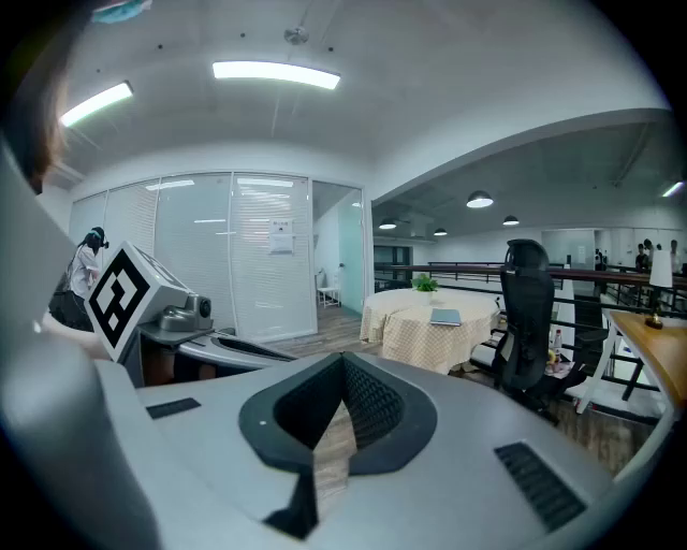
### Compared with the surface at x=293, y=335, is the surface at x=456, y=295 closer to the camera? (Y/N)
Y

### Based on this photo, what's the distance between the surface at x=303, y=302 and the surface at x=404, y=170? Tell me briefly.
I get 7.9 ft.

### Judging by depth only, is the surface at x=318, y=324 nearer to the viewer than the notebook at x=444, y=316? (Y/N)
N

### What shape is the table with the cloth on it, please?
It is round.

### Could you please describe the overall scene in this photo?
This is a wide, fisheye view of an indoor office-like space with glass partitions, white walls and bright ceiling lights. A grey device with a dark-edged opening fills the foreground, and beyond it are a cloth-covered table, a black office chair and a wooden-topped desk. A person stands at the left, near a black-and-white patterned marker.

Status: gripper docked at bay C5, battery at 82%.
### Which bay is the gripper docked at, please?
Bay C5.

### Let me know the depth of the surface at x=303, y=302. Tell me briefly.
The surface at x=303, y=302 sits about 7.6 ft away.

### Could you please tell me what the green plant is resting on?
The cloth-covered table.

